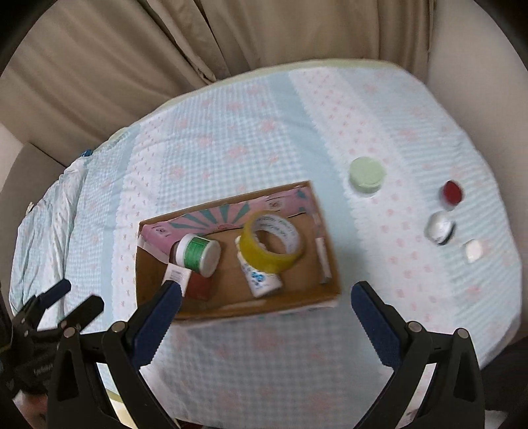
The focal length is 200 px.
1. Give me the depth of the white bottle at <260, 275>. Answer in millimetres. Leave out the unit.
302
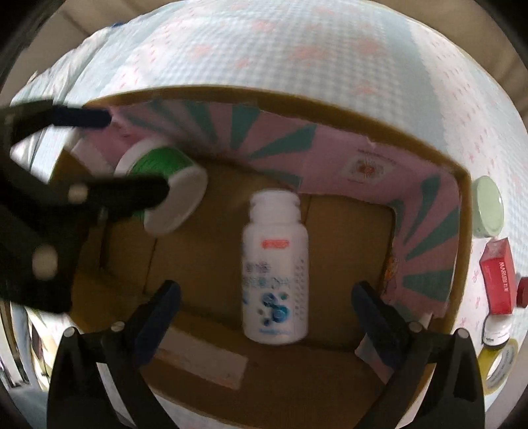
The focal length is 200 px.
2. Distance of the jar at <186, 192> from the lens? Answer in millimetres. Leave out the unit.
148
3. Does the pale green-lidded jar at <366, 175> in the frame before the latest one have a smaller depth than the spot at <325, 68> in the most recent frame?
nope
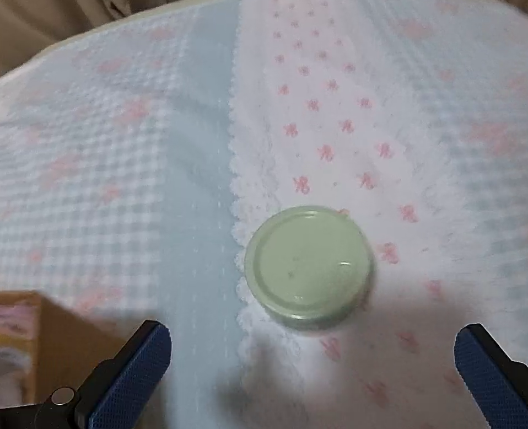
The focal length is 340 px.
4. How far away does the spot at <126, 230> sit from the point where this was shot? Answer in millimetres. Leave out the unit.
257
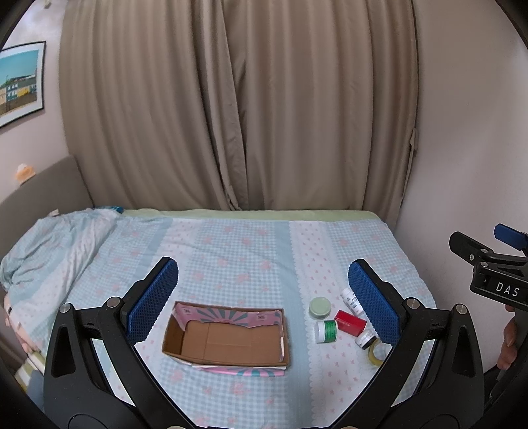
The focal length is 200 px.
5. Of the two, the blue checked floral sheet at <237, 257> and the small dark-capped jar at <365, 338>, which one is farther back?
blue checked floral sheet
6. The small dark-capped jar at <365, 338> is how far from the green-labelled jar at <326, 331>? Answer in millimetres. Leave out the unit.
123
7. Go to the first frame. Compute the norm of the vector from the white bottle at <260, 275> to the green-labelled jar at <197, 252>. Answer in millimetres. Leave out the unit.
108
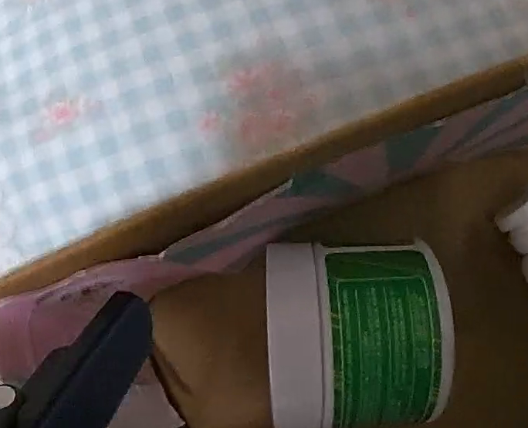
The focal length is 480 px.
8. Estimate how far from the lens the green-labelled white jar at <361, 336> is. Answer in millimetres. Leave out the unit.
130
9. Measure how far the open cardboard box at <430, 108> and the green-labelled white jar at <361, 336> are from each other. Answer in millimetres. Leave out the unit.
66
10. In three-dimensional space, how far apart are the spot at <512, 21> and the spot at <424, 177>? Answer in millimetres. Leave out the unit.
93
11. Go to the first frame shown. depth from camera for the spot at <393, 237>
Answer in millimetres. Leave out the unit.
314
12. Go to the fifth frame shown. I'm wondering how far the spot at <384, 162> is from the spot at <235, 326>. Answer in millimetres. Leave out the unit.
99
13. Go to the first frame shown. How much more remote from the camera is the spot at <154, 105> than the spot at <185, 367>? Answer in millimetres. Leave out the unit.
381
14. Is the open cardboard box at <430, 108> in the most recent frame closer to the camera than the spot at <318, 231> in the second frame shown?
yep
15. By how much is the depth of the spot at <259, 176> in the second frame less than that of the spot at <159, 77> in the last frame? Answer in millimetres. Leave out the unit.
35
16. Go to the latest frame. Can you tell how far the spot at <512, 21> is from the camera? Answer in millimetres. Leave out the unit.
191
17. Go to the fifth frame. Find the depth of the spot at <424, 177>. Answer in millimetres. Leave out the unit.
187
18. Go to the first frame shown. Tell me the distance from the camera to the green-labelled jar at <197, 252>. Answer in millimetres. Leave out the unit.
316
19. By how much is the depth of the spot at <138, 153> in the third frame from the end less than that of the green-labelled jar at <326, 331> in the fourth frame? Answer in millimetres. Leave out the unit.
151
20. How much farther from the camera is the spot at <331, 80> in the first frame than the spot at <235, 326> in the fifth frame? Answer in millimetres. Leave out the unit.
295
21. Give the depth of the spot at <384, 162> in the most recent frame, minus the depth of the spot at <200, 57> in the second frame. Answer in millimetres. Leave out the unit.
-87
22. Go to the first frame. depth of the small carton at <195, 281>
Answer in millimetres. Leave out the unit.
288
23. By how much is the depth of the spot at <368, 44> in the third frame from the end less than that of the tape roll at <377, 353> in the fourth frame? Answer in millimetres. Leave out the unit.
57
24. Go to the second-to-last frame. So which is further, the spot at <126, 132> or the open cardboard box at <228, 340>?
spot at <126, 132>
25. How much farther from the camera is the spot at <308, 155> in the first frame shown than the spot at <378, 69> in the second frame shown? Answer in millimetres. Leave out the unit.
232
